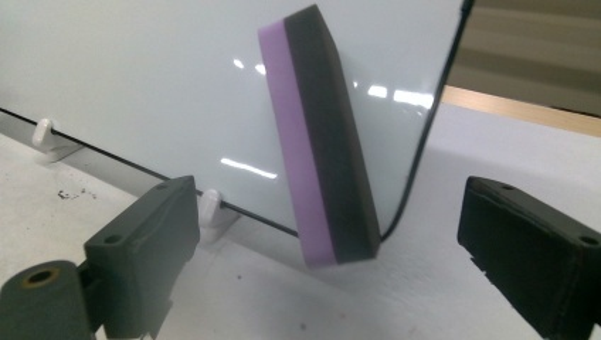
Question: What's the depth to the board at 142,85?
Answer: 213 mm.

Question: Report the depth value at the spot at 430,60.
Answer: 155 mm.

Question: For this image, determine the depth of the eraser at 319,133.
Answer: 119 mm.

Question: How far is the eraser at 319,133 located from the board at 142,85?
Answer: 156 mm.

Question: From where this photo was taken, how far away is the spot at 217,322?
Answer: 161 mm.

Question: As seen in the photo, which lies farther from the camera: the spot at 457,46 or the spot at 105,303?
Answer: The spot at 457,46.

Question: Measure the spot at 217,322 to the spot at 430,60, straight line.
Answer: 174 mm.

